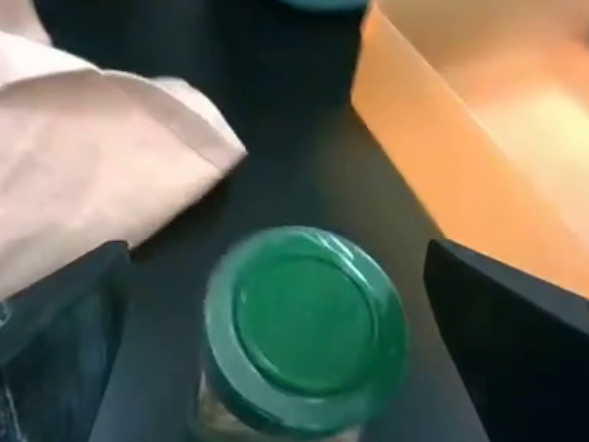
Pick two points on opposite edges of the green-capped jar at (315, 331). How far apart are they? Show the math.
Real size: about 4.2 cm
Edges: (207, 339), (404, 325)
Size in the image = sqrt((404 - 207)^2 + (339 - 325)^2) = 197 px
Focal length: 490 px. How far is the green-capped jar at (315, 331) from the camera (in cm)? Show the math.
Distance = focal length * real size / size in the image = 490 * 4.2 / 197 = 10.4 cm
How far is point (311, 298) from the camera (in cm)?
10.5
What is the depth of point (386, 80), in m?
0.26
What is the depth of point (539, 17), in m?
0.34
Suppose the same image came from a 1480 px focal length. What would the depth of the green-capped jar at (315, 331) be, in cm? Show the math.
Distance = focal length * real size / size in the image = 1480 * 4.2 / 197 = 31.6 cm
